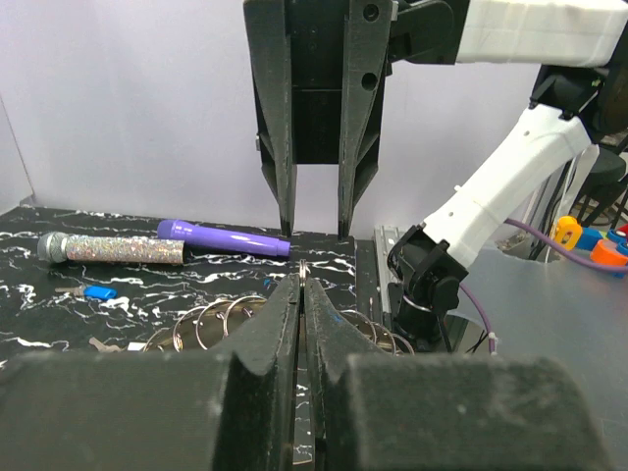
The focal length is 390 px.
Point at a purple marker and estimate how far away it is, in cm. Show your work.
Position in the image: (225, 236)
Opposite edges: (158, 227), (289, 251)
Size in the image = √((289 − 158)² + (251 − 227)²) = 133 px
Physical size ≈ 23.2 cm
Distance from the camera = focal length × physical size / size in the image = 390 × 23.2 / 133 = 68.0 cm
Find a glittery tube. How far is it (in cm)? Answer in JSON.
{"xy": [114, 248], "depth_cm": 62.1}
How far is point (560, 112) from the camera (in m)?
0.396
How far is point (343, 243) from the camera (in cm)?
73.6
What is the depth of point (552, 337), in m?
0.550
